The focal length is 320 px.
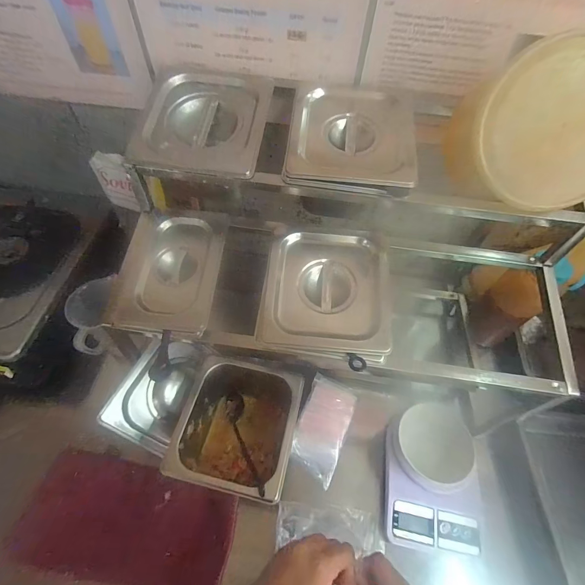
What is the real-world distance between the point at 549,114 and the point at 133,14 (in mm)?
519

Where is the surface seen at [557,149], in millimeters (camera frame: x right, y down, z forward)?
(282, -152, 341)

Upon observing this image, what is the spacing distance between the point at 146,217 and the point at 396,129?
367mm

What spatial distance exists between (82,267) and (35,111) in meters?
0.288

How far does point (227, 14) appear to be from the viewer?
407 millimetres

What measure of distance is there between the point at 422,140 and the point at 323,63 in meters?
0.183

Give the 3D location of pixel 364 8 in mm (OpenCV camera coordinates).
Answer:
(87, -344, 383)

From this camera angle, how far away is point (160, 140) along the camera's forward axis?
0.405 meters

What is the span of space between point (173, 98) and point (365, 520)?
0.655 metres

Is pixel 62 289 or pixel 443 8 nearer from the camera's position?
pixel 443 8

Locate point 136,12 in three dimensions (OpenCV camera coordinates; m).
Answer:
(-0.207, -0.372, 0.414)

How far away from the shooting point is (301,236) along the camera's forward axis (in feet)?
1.412

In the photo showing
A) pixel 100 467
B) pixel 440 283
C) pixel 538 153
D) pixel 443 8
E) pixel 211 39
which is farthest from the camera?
pixel 440 283

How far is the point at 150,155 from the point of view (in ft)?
1.302

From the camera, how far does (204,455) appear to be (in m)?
0.476

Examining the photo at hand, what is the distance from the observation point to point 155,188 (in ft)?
1.801

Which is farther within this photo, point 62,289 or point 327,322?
point 62,289

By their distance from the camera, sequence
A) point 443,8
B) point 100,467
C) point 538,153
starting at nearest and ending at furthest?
point 538,153, point 443,8, point 100,467

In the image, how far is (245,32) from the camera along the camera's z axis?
0.421 m

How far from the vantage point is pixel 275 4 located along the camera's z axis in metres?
0.394

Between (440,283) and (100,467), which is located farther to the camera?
(440,283)

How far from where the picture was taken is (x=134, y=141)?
1.311 feet

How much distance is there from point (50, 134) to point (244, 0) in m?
0.454
